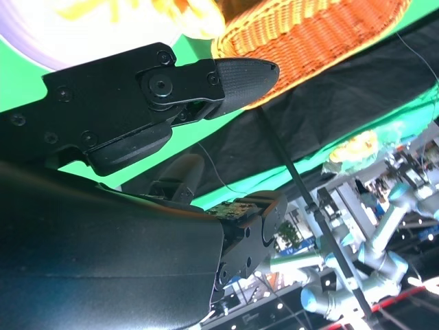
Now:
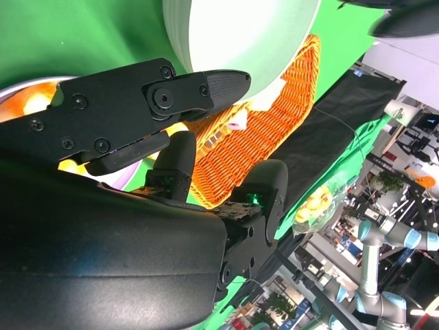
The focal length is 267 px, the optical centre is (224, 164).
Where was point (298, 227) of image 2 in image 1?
[330, 165]
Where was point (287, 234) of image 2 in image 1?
[315, 169]
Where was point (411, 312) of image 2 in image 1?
[409, 278]
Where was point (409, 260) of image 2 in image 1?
[431, 237]
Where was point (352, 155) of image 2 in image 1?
[421, 107]
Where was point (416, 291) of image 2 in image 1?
[423, 266]
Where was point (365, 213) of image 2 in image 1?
[407, 173]
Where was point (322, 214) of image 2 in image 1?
[360, 160]
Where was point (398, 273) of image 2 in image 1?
[414, 245]
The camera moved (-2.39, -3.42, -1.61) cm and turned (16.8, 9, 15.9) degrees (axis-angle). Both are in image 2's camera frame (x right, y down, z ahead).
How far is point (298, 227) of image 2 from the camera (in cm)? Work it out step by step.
Same point in image 1: (330, 165)
Lens distortion: small
Corrected for the turn = (330, 165) rotated by (-16.8, -9, -15.9) degrees = (294, 219)
Disparity in y = 219 − 227 = -8 px, too small to triangulate
Depth ≈ 108.5 cm
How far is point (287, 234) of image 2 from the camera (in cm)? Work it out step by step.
Same point in image 1: (315, 169)
Lens distortion: small
Corrected for the turn = (315, 169) rotated by (-16.8, -9, -15.9) degrees = (282, 227)
Disparity in y = 227 − 234 = -7 px, too small to triangulate
Depth ≈ 112.4 cm
